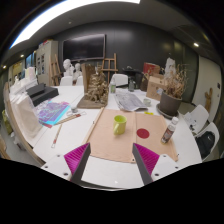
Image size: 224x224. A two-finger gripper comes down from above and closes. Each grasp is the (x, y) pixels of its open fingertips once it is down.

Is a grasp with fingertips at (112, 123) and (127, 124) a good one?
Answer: Yes

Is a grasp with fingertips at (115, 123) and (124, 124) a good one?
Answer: No

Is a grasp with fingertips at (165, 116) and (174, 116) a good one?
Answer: No

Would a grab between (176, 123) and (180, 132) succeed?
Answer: No

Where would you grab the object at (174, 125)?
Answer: [[169, 121], [177, 126]]

